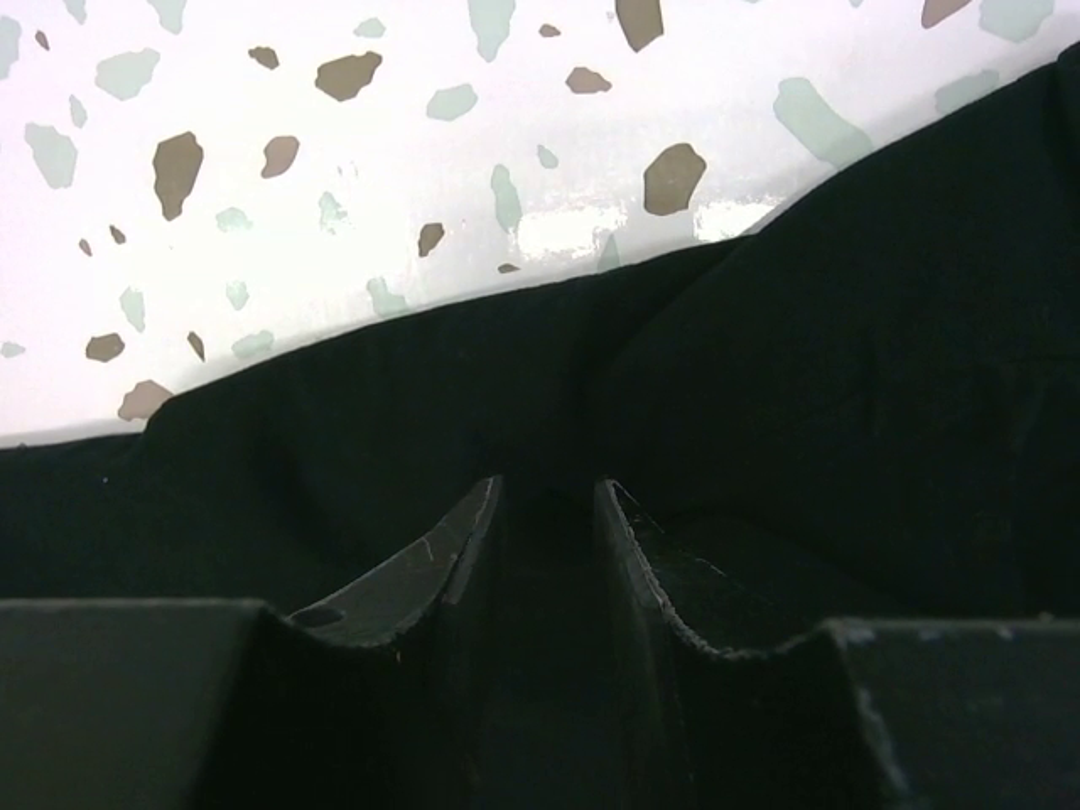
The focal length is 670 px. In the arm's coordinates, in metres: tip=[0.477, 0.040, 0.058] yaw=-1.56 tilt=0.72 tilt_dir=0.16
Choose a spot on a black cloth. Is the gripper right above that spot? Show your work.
Black cloth: pixel (837, 387)
Spot straight below the gripper: (561, 466)
Gap right in the image ≈ 0.068 m
Gap up in the image ≈ 0.022 m
Image right, in the arm's axes = (cos(yaw), sin(yaw)) = (cos(-1.56), sin(-1.56)) = (0.011, -1.000)
Image up, in the arm's axes = (-sin(yaw), cos(yaw)) = (1.000, 0.011)
Move = gap right * image right + gap up * image up = 0.068 * (0.011, -1.000) + 0.022 * (1.000, 0.011) = (0.023, -0.068) m
Goal = tip + move = (0.477, 0.040) + (0.023, -0.068) = (0.500, -0.028) m
Length of the move = sqrt(0.023^2 + (-0.068)^2) = 0.072 m
Lined up (within 0.02 m)? 0.072 >= 0.02, so no
